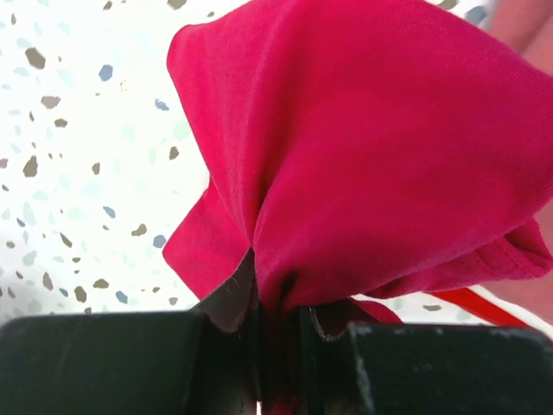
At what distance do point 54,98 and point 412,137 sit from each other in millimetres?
338

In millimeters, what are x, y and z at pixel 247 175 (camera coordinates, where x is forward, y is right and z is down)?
(114, -12, -12)

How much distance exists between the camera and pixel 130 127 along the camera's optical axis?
303 mm

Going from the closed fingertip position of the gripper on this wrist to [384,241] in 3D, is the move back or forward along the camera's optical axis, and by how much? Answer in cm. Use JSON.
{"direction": "back", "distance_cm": 5.5}

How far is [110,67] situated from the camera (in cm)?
29.2

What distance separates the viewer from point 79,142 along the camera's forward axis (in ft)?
1.035

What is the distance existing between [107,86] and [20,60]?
0.089 meters

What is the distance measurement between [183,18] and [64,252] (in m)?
0.260

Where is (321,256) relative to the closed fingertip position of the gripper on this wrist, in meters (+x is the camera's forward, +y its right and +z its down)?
(-0.054, 0.012, -0.006)

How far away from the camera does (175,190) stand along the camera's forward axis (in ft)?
1.019

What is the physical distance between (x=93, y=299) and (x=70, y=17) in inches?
10.63

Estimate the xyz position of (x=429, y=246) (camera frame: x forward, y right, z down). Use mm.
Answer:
(94, 40, 9)

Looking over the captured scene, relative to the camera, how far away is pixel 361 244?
0.095m

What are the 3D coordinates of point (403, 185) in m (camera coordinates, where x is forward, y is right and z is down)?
(0.095, 0.034, -0.008)

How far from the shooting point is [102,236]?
33.7 cm

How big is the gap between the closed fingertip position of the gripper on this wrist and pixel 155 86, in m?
0.217

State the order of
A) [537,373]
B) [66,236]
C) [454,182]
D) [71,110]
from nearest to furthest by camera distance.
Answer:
[537,373]
[454,182]
[71,110]
[66,236]

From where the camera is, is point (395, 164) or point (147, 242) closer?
point (395, 164)

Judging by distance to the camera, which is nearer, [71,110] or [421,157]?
[421,157]

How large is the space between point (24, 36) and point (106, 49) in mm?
81

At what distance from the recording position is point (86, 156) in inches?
12.52

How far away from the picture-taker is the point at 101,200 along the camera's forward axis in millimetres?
327

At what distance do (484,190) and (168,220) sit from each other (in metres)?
0.280

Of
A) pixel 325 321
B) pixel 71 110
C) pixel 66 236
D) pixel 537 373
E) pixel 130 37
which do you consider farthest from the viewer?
pixel 66 236

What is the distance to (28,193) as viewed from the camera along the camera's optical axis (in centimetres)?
34.0

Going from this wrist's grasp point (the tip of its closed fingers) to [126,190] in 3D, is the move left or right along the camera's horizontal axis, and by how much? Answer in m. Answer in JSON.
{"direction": "left", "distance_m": 0.147}

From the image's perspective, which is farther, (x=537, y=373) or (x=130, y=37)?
(x=130, y=37)
